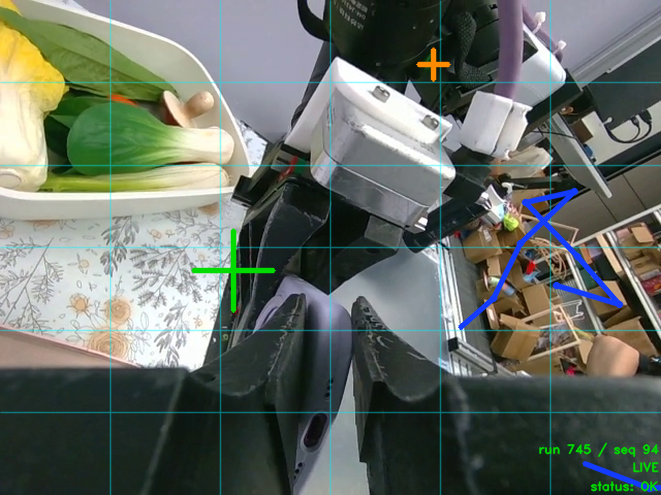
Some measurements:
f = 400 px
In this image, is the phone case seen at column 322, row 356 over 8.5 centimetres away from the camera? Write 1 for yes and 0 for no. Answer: 1
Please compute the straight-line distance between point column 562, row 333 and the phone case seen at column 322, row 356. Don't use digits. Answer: Three hundred forty-three centimetres
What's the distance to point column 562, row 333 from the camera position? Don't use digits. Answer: Three hundred two centimetres
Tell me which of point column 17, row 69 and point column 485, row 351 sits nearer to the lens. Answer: Point column 17, row 69
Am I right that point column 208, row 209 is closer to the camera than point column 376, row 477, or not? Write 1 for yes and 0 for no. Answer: 0
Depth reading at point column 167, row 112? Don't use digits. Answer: Fifty-eight centimetres
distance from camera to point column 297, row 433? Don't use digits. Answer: Twelve centimetres
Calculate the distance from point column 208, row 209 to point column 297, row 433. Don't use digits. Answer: Fifty-three centimetres
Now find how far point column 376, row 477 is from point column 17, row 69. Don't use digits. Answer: Fifty-one centimetres
